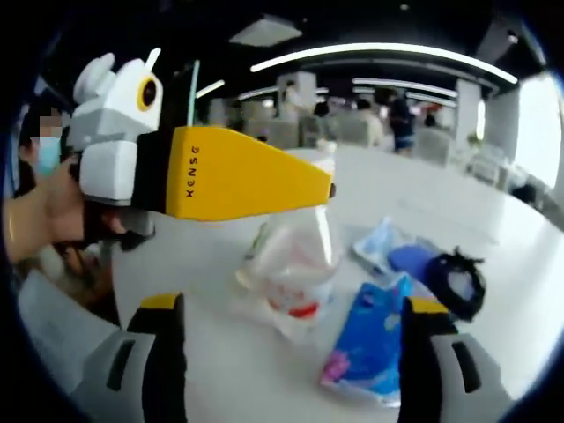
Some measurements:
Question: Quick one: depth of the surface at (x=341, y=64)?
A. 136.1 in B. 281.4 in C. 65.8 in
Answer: A.

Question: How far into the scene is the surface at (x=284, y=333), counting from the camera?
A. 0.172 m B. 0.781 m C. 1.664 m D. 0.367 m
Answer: A.

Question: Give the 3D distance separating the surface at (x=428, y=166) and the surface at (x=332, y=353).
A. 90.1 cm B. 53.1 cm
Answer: A.

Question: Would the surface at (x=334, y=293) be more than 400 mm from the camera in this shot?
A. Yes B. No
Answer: B.

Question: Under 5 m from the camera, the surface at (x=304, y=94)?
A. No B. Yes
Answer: B.

